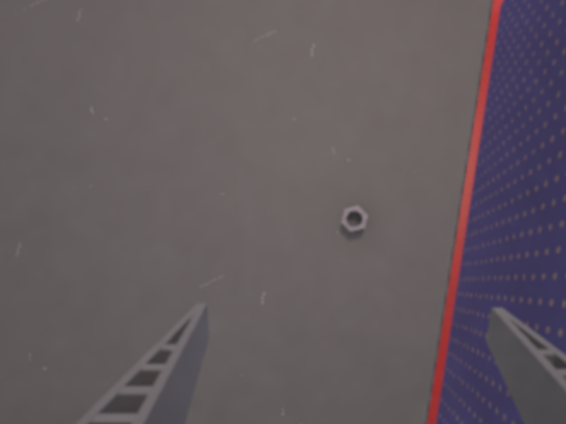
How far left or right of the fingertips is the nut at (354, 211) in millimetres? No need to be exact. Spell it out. right: twenty-five millimetres
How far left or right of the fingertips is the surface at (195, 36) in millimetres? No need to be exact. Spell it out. left: one hundred thirteen millimetres
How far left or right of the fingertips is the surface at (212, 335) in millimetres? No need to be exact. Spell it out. left: ninety millimetres
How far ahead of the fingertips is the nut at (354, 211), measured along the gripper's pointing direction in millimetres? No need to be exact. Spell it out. two hundred forty-nine millimetres
